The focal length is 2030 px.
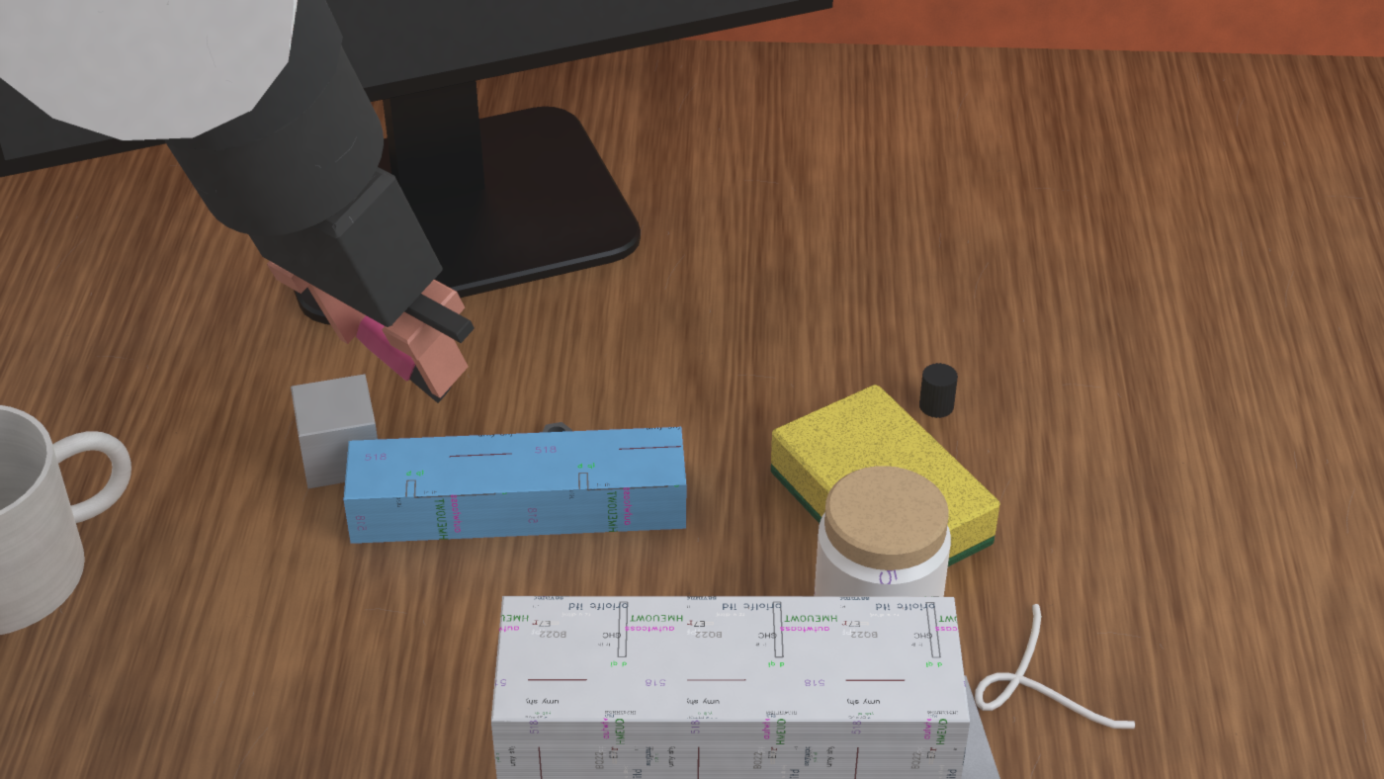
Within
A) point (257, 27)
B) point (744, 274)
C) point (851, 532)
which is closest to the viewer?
point (257, 27)

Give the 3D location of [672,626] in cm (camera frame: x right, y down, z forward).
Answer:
(-0.7, 9.1, 78.0)

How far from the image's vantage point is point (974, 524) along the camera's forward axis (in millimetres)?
1075

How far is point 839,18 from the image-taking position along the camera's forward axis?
1.45 metres

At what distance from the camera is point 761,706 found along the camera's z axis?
2.464 feet

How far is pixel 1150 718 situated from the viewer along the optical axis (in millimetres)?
1013

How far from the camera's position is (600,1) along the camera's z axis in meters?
1.24

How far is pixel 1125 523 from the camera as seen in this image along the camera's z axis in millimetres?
1111

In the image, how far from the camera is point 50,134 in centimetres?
116.6

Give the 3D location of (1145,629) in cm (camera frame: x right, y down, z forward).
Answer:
(23.6, 12.5, 105.5)

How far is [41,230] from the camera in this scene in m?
1.30

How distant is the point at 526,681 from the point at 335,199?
193 millimetres

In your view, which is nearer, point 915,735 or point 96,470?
point 915,735

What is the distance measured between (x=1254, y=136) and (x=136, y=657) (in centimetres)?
81.0

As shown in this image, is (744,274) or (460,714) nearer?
(460,714)

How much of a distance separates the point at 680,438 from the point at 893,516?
0.573ft

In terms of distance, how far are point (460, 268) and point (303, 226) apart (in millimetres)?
533
